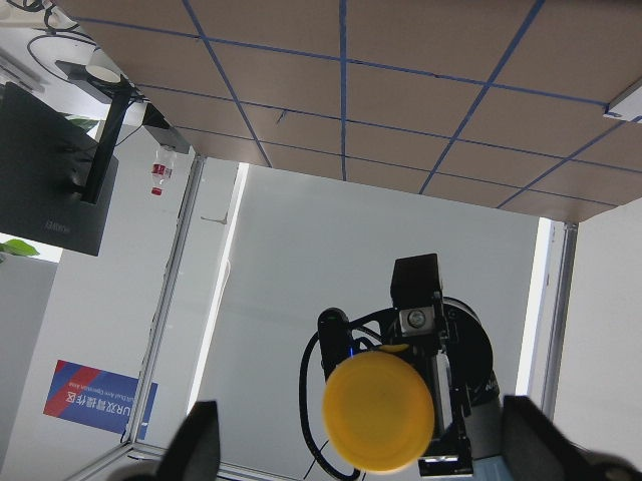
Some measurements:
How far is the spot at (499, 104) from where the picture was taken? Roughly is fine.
It's about 32 inches away.

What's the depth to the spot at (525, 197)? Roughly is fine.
Roughly 50 inches from the viewpoint.

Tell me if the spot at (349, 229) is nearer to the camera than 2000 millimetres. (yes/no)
No

